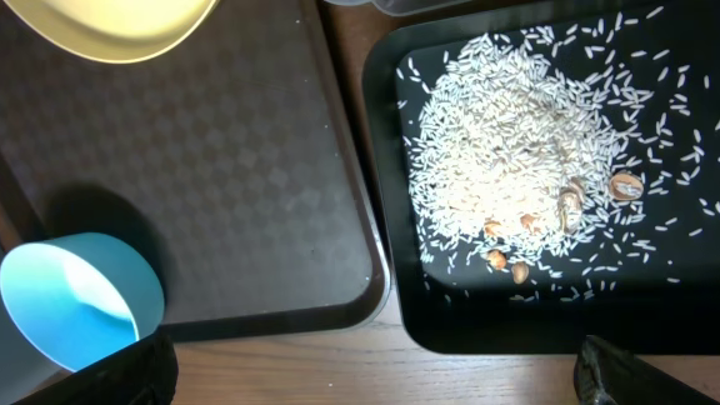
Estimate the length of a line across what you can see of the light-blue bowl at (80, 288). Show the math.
Physical size ≈ 11.7 cm
Edges: (17, 324), (145, 260)
Size in pixels = √((145 − 17)² + (324 − 260)²) = 143 px
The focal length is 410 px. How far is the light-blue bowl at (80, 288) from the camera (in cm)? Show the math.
Distance from the camera = focal length × physical size ÷ size in pixels = 410 × 11.7 ÷ 143 = 33.5 cm
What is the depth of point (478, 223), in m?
0.25
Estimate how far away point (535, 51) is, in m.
0.21
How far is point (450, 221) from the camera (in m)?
0.26
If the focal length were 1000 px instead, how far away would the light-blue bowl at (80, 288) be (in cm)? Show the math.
Distance from the camera = focal length × physical size ÷ size in pixels = 1000 × 11.7 ÷ 143 = 81.8 cm
